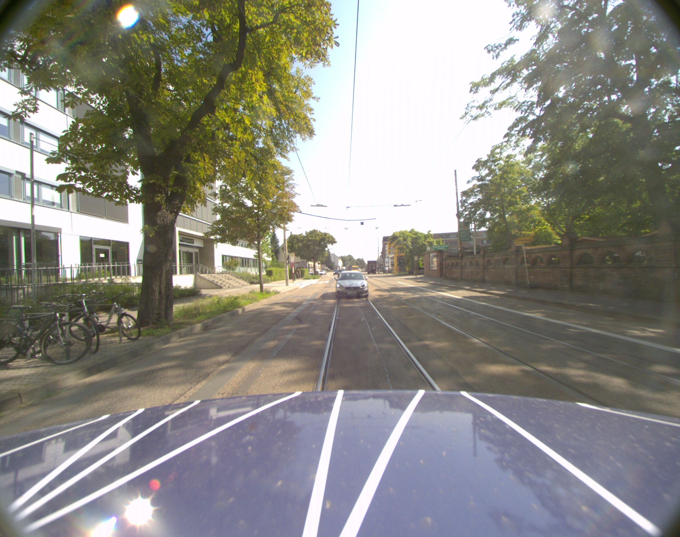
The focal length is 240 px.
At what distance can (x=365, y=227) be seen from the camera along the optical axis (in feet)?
78.4

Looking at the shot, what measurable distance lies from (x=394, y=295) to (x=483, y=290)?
5659 millimetres

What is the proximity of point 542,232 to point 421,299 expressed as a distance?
43.6ft

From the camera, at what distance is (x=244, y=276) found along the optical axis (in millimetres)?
27843

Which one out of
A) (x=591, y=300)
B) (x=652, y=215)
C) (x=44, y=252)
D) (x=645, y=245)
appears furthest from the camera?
(x=44, y=252)

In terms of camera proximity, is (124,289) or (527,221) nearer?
(124,289)

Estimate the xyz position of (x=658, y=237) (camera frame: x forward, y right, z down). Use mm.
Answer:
(8089, 10747, -1122)

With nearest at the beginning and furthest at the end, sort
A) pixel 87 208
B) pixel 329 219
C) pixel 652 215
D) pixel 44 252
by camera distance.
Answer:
1. pixel 652 215
2. pixel 44 252
3. pixel 87 208
4. pixel 329 219

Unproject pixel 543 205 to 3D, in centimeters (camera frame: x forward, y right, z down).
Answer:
(3184, 2699, -872)

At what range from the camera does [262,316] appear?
9.40m

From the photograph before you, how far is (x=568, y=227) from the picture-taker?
29419 mm

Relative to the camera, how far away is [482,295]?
14.0m

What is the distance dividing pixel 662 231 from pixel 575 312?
378 cm

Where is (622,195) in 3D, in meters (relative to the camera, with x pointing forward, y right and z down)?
(11.68, 13.76, -3.72)

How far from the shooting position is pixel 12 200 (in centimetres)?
1266

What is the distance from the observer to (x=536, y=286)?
43.2ft

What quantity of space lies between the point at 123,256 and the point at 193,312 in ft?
60.9

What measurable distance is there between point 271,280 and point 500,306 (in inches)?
981

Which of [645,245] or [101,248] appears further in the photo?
[101,248]

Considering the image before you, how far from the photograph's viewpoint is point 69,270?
1282 centimetres

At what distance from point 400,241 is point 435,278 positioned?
72.0 feet

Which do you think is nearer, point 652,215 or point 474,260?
point 652,215

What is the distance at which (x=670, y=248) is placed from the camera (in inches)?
306
